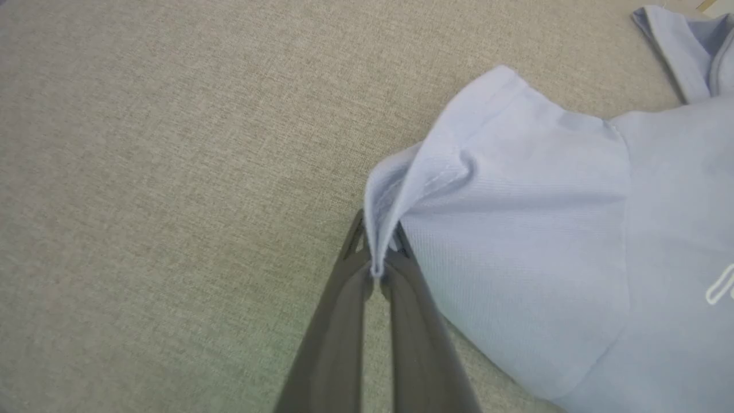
Are the camera and the point at (340, 146) separated by more than 20 cm? (yes/no) no
closer one? the sleeve located at (516, 189) / the point at (229, 95) the sleeve located at (516, 189)
More than 30 cm between the camera and the point at (478, 280)? (yes/no) no
What's the depth to the point at (185, 250) (centimeters)? 12.0 cm
